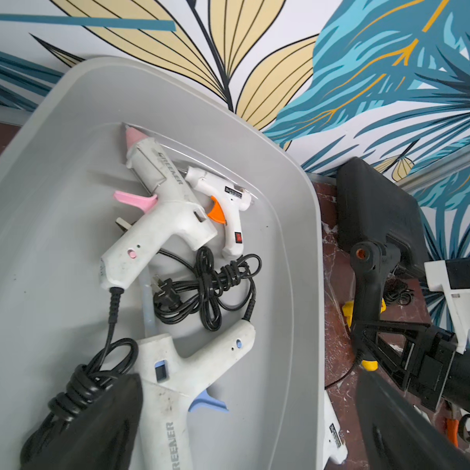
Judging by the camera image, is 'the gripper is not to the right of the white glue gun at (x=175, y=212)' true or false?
false
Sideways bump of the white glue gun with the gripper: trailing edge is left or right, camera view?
right
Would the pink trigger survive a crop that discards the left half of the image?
no
